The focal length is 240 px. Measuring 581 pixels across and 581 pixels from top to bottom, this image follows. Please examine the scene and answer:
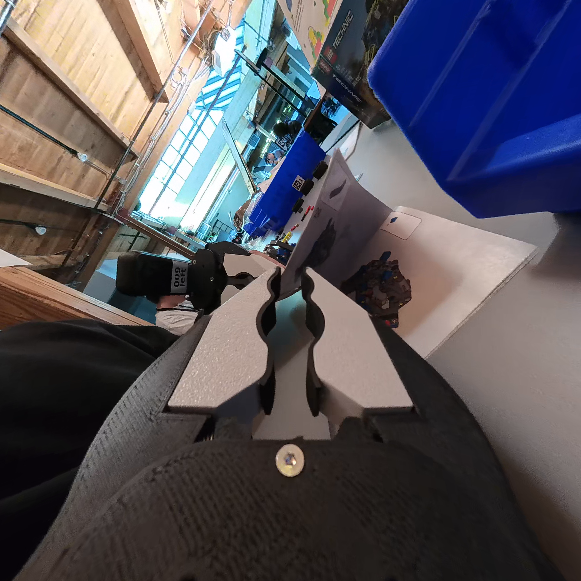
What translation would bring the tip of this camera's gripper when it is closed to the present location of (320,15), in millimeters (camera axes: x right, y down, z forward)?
(55, -484, 289)

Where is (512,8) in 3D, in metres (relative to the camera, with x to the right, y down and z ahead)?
(0.084, -0.107, 0.092)

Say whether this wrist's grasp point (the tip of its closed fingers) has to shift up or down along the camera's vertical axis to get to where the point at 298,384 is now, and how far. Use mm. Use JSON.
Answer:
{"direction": "down", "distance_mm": 99}

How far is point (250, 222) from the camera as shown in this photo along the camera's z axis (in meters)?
1.185

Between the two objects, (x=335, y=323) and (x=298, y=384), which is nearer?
(x=335, y=323)

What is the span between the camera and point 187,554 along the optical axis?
39mm

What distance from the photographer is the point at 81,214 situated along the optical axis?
4.515 metres

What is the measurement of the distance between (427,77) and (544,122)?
5.4 centimetres

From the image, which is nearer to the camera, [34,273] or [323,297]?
[323,297]

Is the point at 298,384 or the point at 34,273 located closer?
the point at 298,384

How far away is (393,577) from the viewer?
1.45 inches

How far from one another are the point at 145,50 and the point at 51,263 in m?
3.698

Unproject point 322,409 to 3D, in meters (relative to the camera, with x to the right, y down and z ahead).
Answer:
(0.010, 0.037, 0.075)

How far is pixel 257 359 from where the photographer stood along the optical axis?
0.076 meters

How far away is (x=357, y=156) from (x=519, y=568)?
0.514m

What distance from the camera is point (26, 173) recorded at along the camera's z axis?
3.154 m

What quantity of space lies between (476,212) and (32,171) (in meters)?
4.931

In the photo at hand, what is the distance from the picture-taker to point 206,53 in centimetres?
462.6

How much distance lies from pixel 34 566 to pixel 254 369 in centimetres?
5.0

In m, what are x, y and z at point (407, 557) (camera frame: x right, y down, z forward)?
(0.018, 0.042, 0.038)

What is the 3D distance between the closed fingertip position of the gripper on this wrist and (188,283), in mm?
202

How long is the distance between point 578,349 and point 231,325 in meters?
0.118

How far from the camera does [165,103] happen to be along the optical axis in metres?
4.812

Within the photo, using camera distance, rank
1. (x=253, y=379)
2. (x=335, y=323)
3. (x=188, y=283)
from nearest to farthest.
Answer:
(x=253, y=379) < (x=335, y=323) < (x=188, y=283)

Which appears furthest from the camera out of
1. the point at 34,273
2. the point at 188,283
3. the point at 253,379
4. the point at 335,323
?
the point at 34,273

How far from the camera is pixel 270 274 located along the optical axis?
0.121 m

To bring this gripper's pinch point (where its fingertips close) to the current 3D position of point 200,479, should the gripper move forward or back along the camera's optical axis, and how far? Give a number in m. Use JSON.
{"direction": "back", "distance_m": 0.106}
